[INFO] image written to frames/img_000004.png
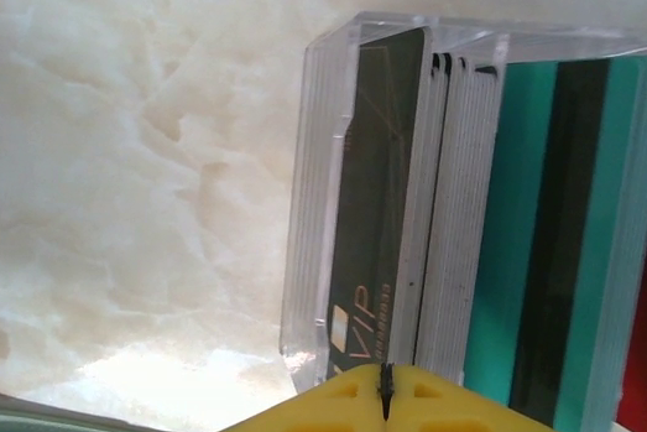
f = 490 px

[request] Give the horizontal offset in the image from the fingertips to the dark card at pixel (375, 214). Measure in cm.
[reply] left: 0.3
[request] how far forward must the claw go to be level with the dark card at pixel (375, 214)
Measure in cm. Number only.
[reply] 3.2
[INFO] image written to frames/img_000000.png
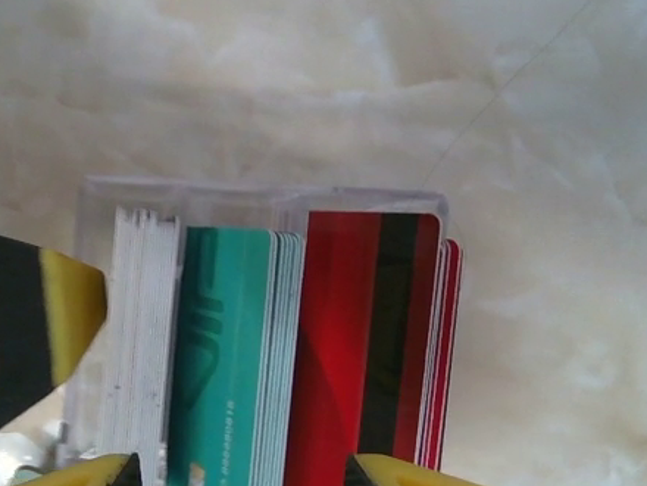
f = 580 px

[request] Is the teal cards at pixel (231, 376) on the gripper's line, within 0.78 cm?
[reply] no
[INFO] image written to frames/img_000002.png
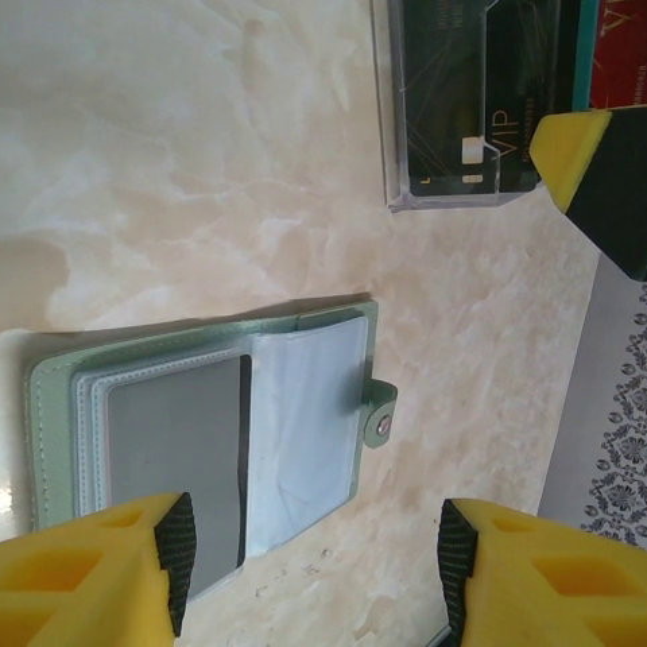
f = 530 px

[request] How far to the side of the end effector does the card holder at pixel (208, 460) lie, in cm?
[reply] left: 3.6
